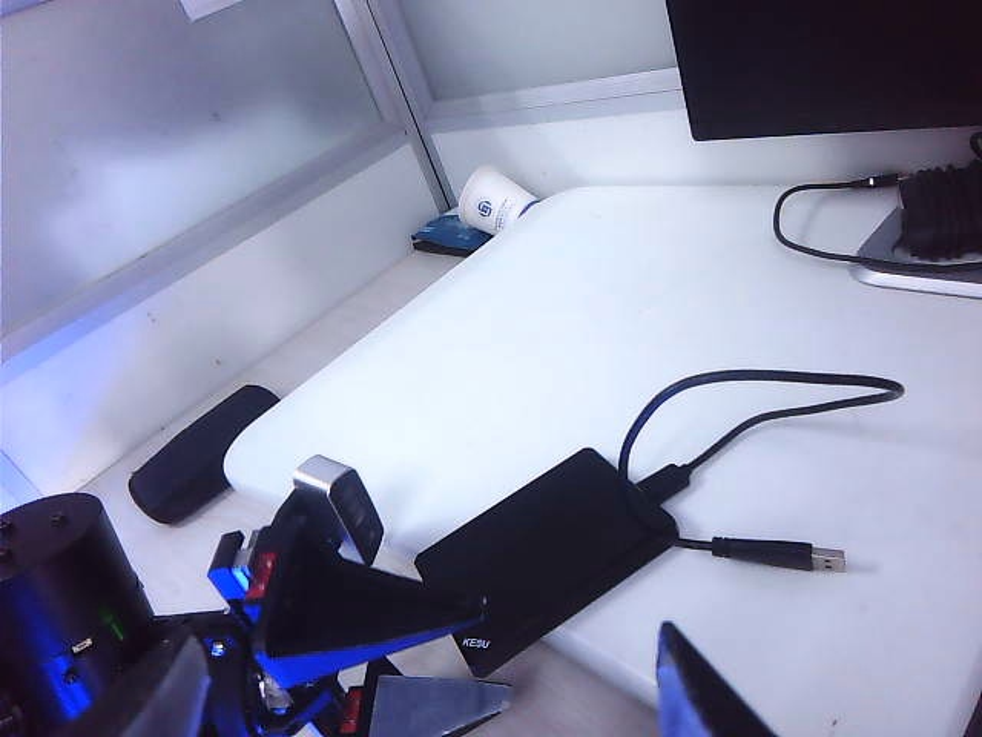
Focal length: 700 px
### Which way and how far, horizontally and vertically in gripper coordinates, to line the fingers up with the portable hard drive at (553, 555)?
right 3.1 cm, down 17.6 cm

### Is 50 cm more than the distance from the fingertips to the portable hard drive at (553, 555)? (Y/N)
Y

